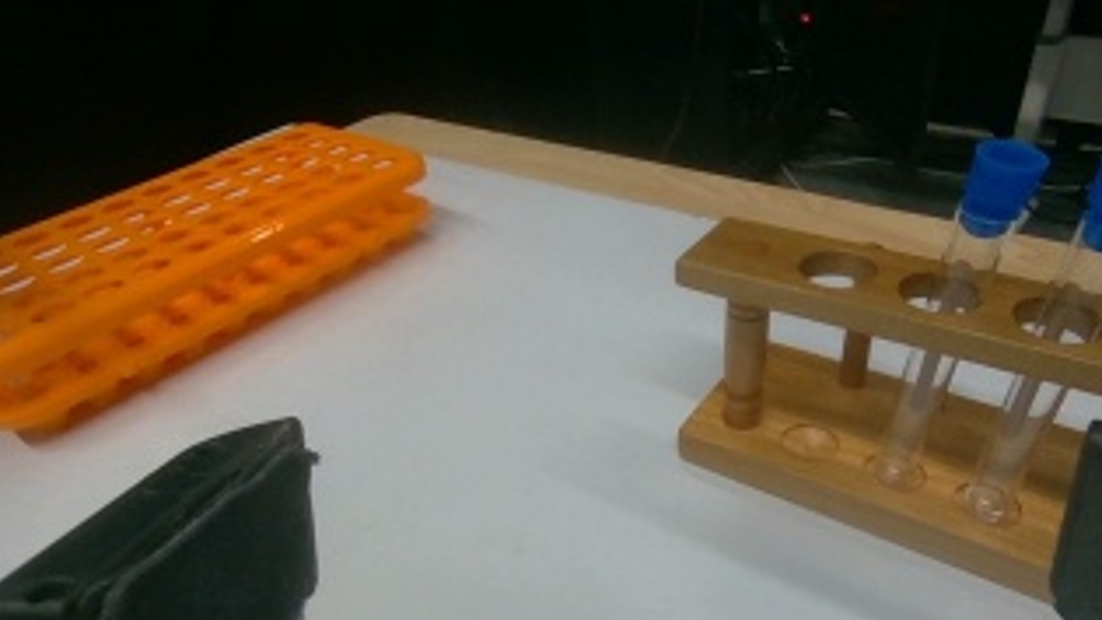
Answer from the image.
- In terms of actual size, which is smaller: the orange rack at (138, 278) or the blue cap at (1009, 166)?
= blue cap
- Horizontally in the photo, is the path from the tube rack at (788, 422) to the orange rack at (138, 278) to the right or to the left?
= left
- Is the orange rack at (138, 278) farther from the camera or closer to it than the blue cap at (1009, 166)?
= farther
- Which is true of the blue cap at (1009, 166) compared with the tube rack at (788, 422): it is farther from the camera, or it is closer to the camera?
= closer
- in the picture, is the tube rack at (788, 422) down or up relative to the orange rack at (138, 278)?
= down
